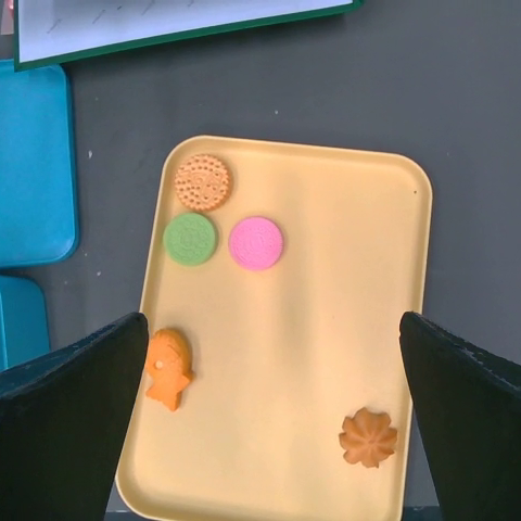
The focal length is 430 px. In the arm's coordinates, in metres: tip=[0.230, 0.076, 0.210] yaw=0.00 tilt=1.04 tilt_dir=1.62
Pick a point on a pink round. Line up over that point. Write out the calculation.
Pink round: pixel (255, 243)
Spot straight below the gripper: (297, 329)
Error right in the image ≈ -0.034 m
Error up in the image ≈ 0.069 m
Image right, in the arm's axes = (cos(yaw), sin(yaw)) = (cos(0.00), sin(0.00)) = (1.000, 0.000)
Image up, in the arm's axes = (-sin(yaw), cos(yaw)) = (0.000, 1.000)
Move = error right · image right + error up · image up = -0.034 · (1.000, 0.000) + 0.069 · (0.000, 1.000) = (-0.034, 0.069) m
Target = tip + move = (0.230, 0.076) + (-0.034, 0.069) = (0.196, 0.145) m
Distance to move = √((-0.034)² + 0.069²) = 0.077 m
Lined up to begin with (within 0.02 m)? 0.077 ≥ 0.02, so no
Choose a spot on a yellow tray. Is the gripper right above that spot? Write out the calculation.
Yellow tray: pixel (294, 342)
Spot straight below the gripper: (297, 329)
Error right in the image ≈ -0.002 m
Error up in the image ≈ -0.010 m
Image right, in the arm's axes = (cos(yaw), sin(yaw)) = (cos(0.00), sin(0.00)) = (1.000, 0.000)
Image up, in the arm's axes = (-sin(yaw), cos(yaw)) = (0.000, 1.000)
Move = error right · image right + error up · image up = -0.002 · (1.000, 0.000) + (-0.010) · (0.000, 1.000) = (-0.002, -0.010) m
Target = tip + move = (0.230, 0.076) + (-0.002, -0.010) = (0.228, 0.066) m
Distance to move = √((-0.002)² + (-0.010)²) = 0.010 m
Lined up (within 0.02 m)? 0.010 < 0.02, so yes
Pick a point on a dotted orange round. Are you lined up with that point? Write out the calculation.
Dotted orange round: pixel (202, 178)
Spot straight below the gripper: (297, 329)
Error right in the image ≈ -0.078 m
Error up in the image ≈ 0.123 m
Image right, in the arm's axes = (cos(yaw), sin(yaw)) = (cos(0.00), sin(0.00)) = (1.000, 0.000)
Image up, in the arm's axes = (-sin(yaw), cos(yaw)) = (0.000, 1.000)
Move = error right · image right + error up · image up = -0.078 · (1.000, 0.000) + 0.123 · (0.000, 1.000) = (-0.078, 0.123) m
Target = tip + move = (0.230, 0.076) + (-0.078, 0.123) = (0.152, 0.199) m
Distance to move = √((-0.078)² + 0.123²) = 0.146 m
Lined up (within 0.02 m)? 0.146 ≥ 0.02, so no
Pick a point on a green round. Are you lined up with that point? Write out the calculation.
Green round: pixel (190, 241)
Spot straight below the gripper: (297, 329)
Error right in the image ≈ -0.087 m
Error up in the image ≈ 0.071 m
Image right, in the arm's axes = (cos(yaw), sin(yaw)) = (cos(0.00), sin(0.00)) = (1.000, 0.000)
Image up, in the arm's axes = (-sin(yaw), cos(yaw)) = (0.000, 1.000)
Move = error right · image right + error up · image up = -0.087 · (1.000, 0.000) + 0.071 · (0.000, 1.000) = (-0.087, 0.071) m
Target = tip + move = (0.230, 0.076) + (-0.087, 0.071) = (0.143, 0.147) m
Distance to move = √((-0.087)² + 0.071²) = 0.112 m
Lined up (within 0.02 m)? 0.112 ≥ 0.02, so no
